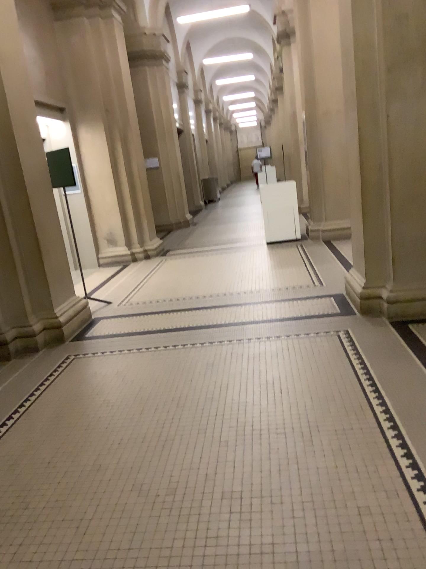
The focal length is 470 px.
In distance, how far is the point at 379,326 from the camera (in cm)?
379

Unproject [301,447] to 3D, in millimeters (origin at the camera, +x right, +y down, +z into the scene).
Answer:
(444, 826, 2365)

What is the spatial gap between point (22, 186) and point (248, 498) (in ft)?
11.2

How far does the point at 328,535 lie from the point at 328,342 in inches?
75.8

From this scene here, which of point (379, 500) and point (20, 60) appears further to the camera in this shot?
point (20, 60)

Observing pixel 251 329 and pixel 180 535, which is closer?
pixel 180 535

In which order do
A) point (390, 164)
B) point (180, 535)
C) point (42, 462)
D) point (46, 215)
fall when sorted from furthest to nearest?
point (46, 215)
point (390, 164)
point (42, 462)
point (180, 535)

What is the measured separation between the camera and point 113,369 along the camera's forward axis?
366cm

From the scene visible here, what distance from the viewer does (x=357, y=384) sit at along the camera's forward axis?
9.48 feet

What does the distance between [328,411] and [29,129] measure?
139 inches

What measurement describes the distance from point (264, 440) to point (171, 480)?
0.53m

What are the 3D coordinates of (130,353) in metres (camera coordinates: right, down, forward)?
(-0.70, 0.59, 3.93)

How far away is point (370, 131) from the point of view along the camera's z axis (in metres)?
3.77

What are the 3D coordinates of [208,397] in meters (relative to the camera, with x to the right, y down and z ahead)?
(-0.03, 0.73, 3.00)

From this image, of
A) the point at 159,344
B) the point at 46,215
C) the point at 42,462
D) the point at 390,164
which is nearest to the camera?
the point at 42,462

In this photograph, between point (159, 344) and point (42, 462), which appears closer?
point (42, 462)

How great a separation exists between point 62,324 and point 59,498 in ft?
7.99

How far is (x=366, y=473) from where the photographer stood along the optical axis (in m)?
2.10

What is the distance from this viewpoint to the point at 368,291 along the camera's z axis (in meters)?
4.20

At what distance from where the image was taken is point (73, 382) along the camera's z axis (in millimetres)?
3508

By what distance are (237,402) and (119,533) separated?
1123 mm

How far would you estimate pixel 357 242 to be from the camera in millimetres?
4289

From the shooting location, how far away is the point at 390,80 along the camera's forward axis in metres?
3.60
